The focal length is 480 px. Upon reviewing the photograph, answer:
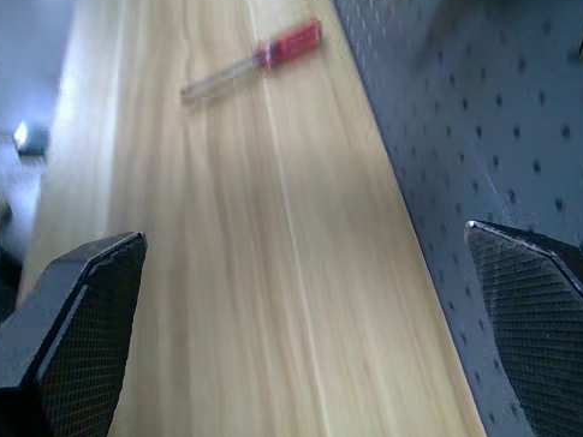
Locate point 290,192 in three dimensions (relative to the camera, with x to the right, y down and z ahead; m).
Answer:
(-0.001, -0.021, 0.380)

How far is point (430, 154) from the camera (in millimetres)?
355

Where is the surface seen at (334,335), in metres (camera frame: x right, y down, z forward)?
(0.029, 0.078, 0.319)

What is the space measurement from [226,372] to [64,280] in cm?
23.9

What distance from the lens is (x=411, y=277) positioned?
0.353m

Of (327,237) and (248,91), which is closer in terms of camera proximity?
(327,237)

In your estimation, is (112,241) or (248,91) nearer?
(112,241)

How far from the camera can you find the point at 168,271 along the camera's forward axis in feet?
1.068

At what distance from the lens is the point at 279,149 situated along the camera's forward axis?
15.92 inches

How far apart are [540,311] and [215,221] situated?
0.956 ft

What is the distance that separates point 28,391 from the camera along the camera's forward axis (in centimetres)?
5.5

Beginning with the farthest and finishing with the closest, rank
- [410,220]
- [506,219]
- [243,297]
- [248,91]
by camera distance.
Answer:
1. [248,91]
2. [410,220]
3. [243,297]
4. [506,219]

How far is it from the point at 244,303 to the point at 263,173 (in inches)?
4.54

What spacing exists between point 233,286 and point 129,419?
105mm

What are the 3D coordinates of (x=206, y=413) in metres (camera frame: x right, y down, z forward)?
(-0.050, 0.115, 0.278)

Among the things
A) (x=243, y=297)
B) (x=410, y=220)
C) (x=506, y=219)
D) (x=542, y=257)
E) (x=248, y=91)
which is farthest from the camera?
(x=248, y=91)

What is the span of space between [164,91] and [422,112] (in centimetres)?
22.6

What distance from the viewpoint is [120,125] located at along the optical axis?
1.290 ft

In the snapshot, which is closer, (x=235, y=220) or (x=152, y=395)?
(x=152, y=395)

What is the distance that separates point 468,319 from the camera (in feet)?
1.037

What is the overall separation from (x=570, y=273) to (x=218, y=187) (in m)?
0.316

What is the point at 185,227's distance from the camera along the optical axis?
348 mm

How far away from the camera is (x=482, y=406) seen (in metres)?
0.302
